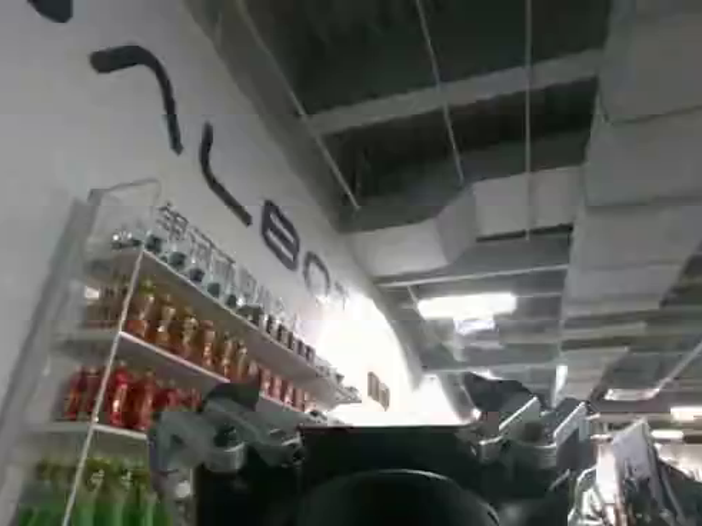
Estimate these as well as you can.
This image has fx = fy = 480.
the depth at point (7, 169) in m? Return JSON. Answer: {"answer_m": 0.275}
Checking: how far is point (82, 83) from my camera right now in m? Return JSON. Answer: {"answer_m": 0.336}
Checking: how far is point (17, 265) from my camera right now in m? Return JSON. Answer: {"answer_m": 0.273}
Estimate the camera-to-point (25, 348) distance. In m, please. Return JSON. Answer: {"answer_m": 0.268}
